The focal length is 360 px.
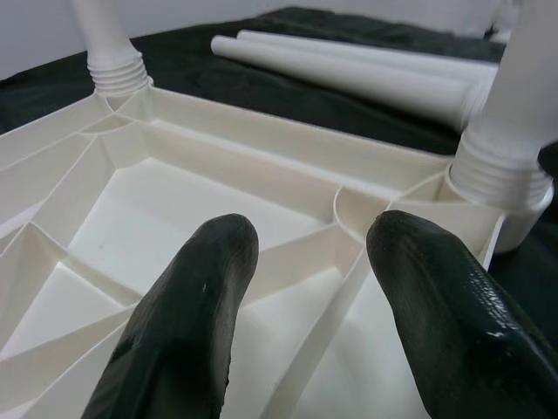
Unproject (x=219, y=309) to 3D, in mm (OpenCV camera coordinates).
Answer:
(-12, 19, 65)

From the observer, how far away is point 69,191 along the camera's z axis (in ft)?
0.770

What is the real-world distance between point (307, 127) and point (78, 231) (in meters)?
0.172

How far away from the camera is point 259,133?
276 millimetres

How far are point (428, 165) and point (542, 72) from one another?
82 millimetres

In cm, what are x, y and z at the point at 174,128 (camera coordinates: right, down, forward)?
(-9.5, -7.0, 31.1)

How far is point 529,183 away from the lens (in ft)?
0.581

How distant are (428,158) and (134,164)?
0.727 feet

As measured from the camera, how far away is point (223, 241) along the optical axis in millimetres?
80

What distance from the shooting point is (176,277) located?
6.6 centimetres

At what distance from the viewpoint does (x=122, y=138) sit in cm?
27.7

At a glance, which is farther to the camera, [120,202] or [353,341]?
[120,202]

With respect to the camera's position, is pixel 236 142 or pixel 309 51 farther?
pixel 309 51

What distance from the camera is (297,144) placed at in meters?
0.262

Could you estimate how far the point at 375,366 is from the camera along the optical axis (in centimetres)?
14.5

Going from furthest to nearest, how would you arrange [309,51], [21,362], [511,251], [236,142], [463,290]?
[309,51]
[236,142]
[511,251]
[21,362]
[463,290]

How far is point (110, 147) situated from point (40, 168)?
0.164 feet

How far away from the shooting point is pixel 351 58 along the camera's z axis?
372 mm

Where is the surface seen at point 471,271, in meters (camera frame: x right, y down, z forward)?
(0.035, 0.012, 0.064)

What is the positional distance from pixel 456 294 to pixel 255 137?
0.767 ft

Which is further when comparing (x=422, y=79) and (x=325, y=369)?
(x=422, y=79)

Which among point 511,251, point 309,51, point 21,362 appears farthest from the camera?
point 309,51

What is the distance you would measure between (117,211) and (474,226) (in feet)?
0.745
